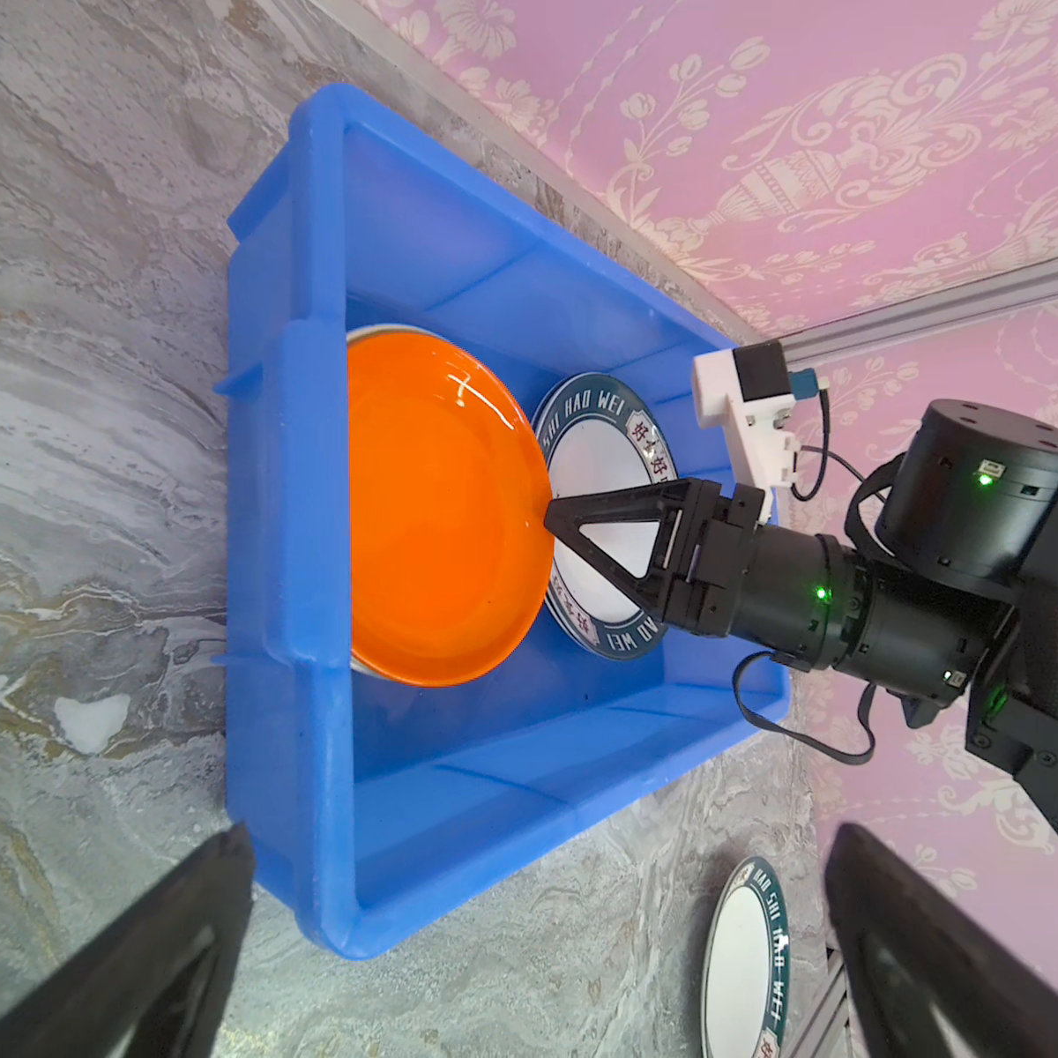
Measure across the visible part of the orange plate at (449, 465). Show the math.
True span ≈ 14.7 cm
Opposite edges: (448, 343), (454, 684)
Span in pixels = √((454 - 448)² + (684 - 343)²) = 341 px
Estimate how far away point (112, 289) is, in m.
0.217
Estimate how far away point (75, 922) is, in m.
0.191
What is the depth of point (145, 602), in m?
0.215
